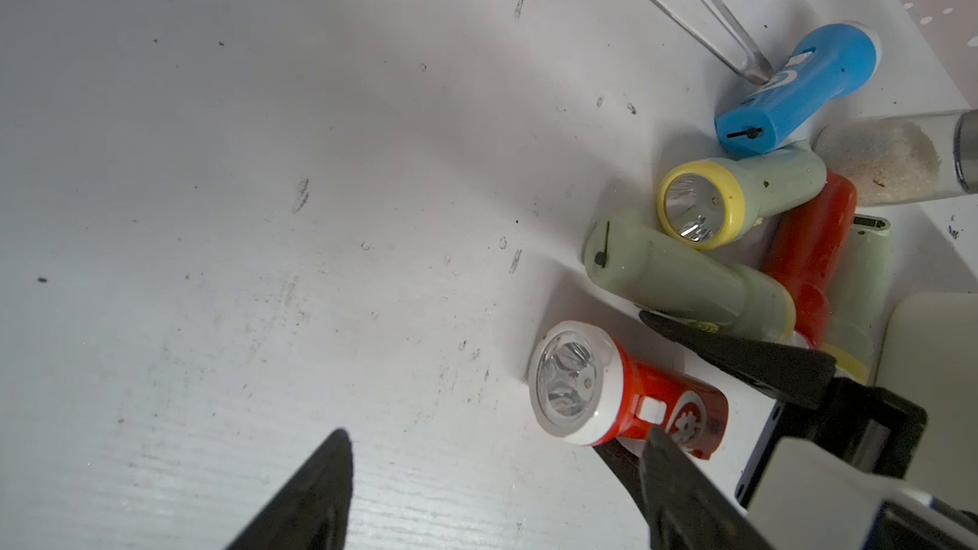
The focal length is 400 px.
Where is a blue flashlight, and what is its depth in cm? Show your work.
Position in the image: (802, 98)
Edge pixels: (720, 143), (873, 32)
Size in pixels = √((873 - 720)² + (143 - 32)²) = 189 px
Actual size ≈ 11.9 cm
Depth = focal length × actual size / size in pixels = 400 × 11.9 / 189 = 25.2 cm
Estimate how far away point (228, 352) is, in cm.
14.5
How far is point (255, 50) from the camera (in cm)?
15.0
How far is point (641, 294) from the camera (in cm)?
18.9
